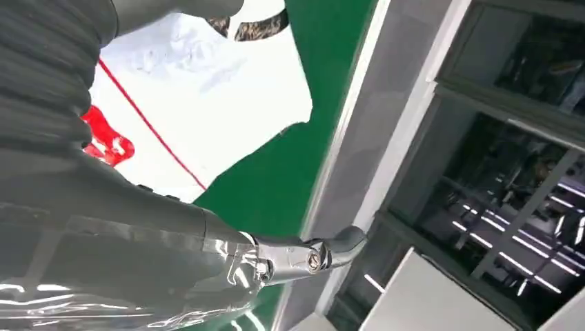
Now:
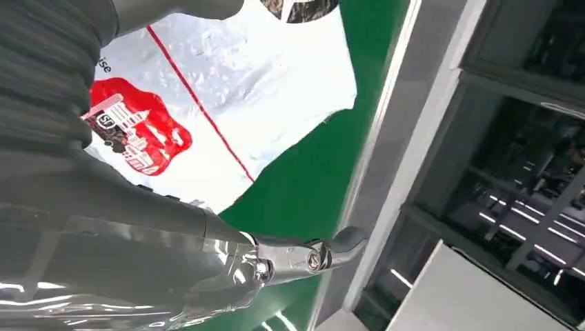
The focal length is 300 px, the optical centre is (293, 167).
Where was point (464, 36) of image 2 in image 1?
[440, 52]
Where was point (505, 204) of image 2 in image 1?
[476, 213]
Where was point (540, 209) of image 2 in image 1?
[507, 219]
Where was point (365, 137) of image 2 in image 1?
[327, 148]
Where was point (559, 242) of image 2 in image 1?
[523, 250]
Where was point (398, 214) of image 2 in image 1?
[372, 220]
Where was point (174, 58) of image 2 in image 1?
[114, 72]
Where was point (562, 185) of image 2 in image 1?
[528, 197]
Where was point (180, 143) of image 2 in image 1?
[121, 153]
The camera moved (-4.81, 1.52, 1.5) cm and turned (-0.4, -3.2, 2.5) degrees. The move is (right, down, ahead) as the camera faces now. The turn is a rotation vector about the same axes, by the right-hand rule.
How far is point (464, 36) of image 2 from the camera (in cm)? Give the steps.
In image 1: (440, 52)
Lens distortion: small
With the camera's turn undone = (440, 52) rotated by (0.4, 3.2, -2.5) degrees = (456, 39)
Disparity in x = 456 - 464 = -8 px, too small to triangulate
Estimated depth: about 218.5 cm
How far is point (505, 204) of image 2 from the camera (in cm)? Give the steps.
In image 1: (476, 213)
Lens distortion: small
With the camera's turn undone = (476, 213) rotated by (0.4, 3.2, -2.5) degrees = (502, 204)
Disparity in x = 502 - 505 = -3 px, too small to triangulate
Estimated depth: about 249.0 cm
